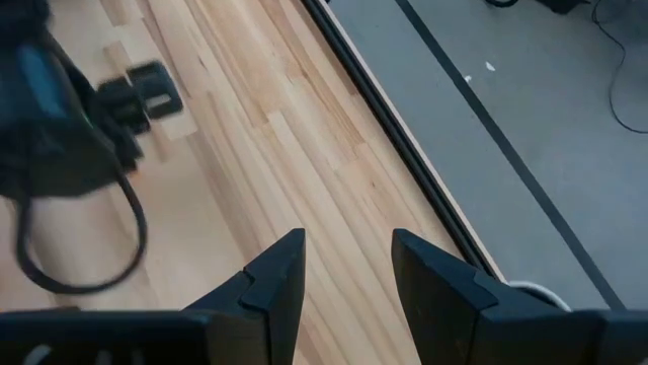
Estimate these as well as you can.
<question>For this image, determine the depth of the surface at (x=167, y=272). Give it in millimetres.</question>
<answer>402 mm</answer>
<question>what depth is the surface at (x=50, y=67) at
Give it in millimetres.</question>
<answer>175 mm</answer>
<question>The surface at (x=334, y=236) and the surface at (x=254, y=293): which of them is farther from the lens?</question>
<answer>the surface at (x=334, y=236)</answer>
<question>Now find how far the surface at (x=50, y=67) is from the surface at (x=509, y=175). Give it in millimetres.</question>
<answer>1728 mm</answer>
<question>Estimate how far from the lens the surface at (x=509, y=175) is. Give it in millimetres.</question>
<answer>1556 mm</answer>
